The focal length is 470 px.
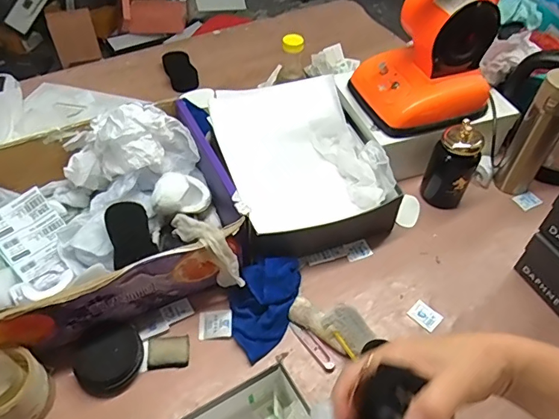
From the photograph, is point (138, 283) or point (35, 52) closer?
point (138, 283)

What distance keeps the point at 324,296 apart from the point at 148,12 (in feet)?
6.602

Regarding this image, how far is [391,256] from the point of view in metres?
0.788

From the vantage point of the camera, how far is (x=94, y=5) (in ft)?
7.126

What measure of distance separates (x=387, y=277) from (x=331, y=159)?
0.228 meters

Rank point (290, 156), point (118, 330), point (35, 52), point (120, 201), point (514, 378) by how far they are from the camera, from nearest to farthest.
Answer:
1. point (514, 378)
2. point (118, 330)
3. point (120, 201)
4. point (290, 156)
5. point (35, 52)

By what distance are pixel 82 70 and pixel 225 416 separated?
89.0 centimetres

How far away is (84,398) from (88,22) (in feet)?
6.269

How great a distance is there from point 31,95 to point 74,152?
1.204 ft

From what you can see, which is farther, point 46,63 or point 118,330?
point 46,63

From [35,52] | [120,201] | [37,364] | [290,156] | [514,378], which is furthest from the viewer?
[35,52]

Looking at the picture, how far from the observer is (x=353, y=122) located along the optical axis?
86.0cm

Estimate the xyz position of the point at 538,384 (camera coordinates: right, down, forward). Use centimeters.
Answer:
(19.5, 13.2, 35.1)

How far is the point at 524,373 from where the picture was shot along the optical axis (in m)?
0.352

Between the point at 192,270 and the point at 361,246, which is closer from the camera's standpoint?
the point at 192,270

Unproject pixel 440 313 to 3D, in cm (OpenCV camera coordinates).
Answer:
(25.3, 16.3, 73.1)

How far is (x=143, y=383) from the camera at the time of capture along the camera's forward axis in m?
0.646

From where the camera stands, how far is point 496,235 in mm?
814

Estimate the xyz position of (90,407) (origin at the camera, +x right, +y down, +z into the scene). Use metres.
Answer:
(-0.251, 0.263, 0.621)

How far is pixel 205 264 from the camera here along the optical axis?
0.678 m

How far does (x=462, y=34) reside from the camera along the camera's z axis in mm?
744

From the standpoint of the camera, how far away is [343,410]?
350 millimetres

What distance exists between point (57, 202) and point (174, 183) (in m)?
0.212
